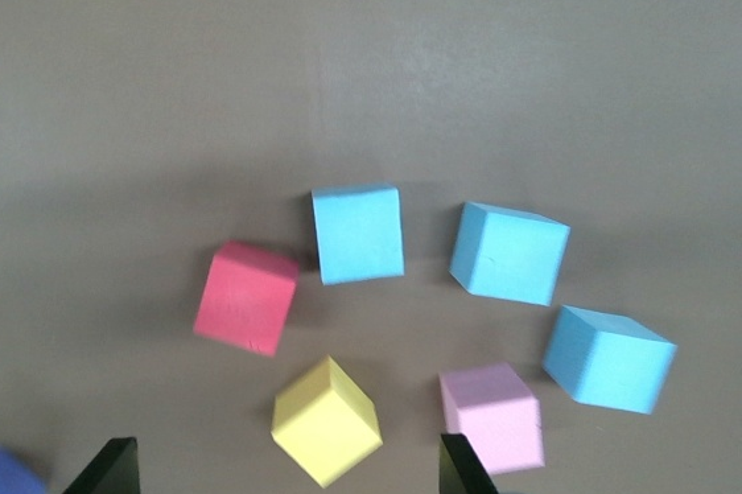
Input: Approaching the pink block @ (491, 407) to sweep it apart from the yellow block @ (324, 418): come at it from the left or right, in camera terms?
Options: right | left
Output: left
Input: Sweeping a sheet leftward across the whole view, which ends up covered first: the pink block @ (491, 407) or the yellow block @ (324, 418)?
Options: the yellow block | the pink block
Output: the pink block
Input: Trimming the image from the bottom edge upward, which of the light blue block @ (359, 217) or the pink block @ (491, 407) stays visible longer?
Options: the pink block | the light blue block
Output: the light blue block
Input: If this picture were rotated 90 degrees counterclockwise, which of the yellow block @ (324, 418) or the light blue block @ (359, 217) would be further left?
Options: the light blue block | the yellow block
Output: the light blue block
